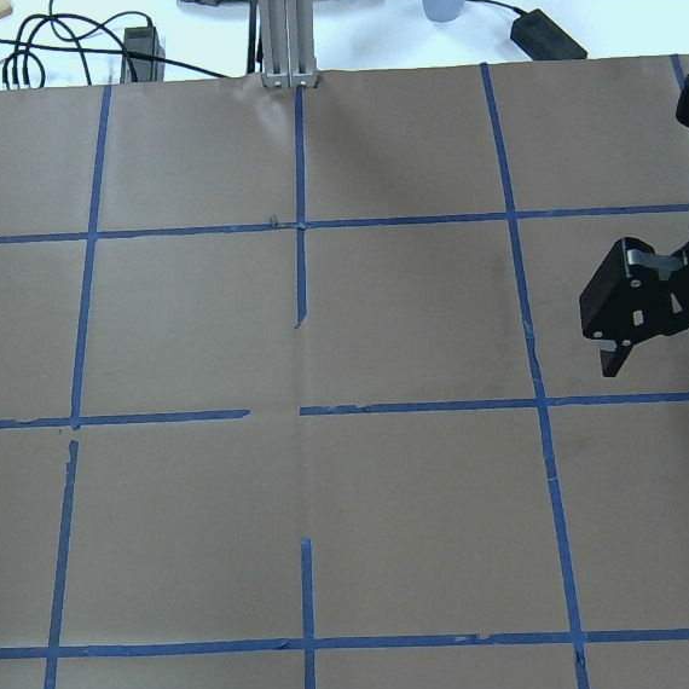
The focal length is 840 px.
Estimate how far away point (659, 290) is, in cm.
47.8
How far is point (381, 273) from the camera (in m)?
0.949
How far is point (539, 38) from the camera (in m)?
1.154
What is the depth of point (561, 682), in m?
0.762
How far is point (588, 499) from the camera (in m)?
0.830
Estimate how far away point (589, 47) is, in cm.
117.0
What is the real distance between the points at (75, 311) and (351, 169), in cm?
36.6
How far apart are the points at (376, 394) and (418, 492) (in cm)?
11.6
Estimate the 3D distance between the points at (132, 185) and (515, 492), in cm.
57.7
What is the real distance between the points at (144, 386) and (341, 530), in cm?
26.3
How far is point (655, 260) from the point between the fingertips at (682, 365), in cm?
11.2
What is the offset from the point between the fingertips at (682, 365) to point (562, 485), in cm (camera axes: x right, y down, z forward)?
2.5, 9.7, 30.6
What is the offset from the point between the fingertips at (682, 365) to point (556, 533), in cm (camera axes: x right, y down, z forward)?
1.4, 14.2, 28.9
